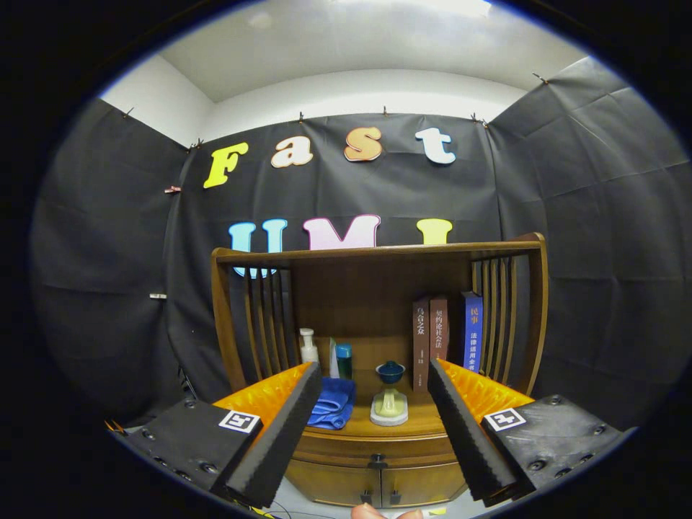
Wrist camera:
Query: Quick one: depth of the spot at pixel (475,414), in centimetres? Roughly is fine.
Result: 6 cm.
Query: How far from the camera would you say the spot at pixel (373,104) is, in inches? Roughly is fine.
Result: 45 in.
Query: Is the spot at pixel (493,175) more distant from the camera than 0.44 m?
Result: Yes.
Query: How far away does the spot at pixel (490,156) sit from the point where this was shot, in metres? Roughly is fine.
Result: 1.02 m.
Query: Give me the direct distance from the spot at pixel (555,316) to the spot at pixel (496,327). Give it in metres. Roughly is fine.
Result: 0.52 m.
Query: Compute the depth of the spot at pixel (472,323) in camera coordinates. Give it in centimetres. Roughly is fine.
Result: 43 cm.
